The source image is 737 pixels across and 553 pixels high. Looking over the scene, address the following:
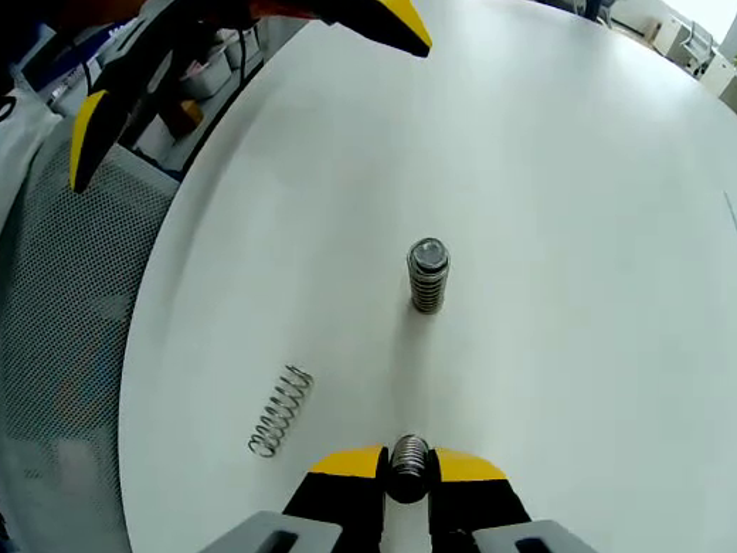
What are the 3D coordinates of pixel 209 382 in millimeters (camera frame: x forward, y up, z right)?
(158, -61, -99)

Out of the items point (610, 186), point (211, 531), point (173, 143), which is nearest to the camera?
point (211, 531)

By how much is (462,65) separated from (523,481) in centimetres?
33.5

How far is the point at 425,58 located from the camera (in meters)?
0.24

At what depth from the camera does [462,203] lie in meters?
0.17

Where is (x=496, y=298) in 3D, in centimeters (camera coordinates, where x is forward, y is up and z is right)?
(15.0, -1.1, 6.8)

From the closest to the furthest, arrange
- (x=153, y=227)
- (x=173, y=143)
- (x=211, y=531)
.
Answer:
(x=211, y=531)
(x=153, y=227)
(x=173, y=143)

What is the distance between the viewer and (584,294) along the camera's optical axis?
14.2cm

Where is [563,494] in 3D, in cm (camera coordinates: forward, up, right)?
(10.5, -11.6, 10.3)

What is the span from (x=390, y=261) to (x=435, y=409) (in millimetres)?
82

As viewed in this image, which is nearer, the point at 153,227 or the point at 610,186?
the point at 610,186

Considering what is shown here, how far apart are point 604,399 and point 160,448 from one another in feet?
0.93

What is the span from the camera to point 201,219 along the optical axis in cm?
20.3

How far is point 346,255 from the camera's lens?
17.2 centimetres

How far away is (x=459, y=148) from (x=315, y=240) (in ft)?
0.38

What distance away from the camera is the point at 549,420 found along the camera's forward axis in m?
0.12

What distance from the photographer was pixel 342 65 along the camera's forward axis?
253 millimetres

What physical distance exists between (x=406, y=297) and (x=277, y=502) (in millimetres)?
138

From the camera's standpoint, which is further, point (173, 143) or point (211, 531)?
point (173, 143)

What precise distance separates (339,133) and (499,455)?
0.767 feet

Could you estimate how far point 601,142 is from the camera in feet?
0.59

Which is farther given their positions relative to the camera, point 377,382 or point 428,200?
point 428,200

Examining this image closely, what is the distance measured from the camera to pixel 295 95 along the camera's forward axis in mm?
242
